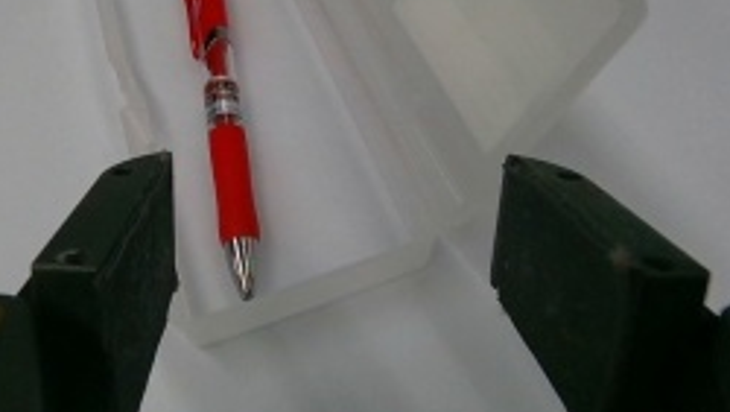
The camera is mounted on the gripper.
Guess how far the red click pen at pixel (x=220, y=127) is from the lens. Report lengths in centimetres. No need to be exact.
Estimated at 19 centimetres.

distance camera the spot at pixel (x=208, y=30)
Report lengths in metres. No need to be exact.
I'd estimate 0.21 metres.

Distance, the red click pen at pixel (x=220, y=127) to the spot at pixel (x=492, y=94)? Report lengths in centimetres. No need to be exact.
I'd say 8 centimetres.

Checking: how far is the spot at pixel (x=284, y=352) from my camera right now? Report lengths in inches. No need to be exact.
Roughly 7 inches from the viewpoint.

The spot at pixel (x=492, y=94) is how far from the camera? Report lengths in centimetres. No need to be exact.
Estimated at 15 centimetres.

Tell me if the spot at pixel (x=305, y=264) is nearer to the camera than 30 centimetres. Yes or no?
Yes

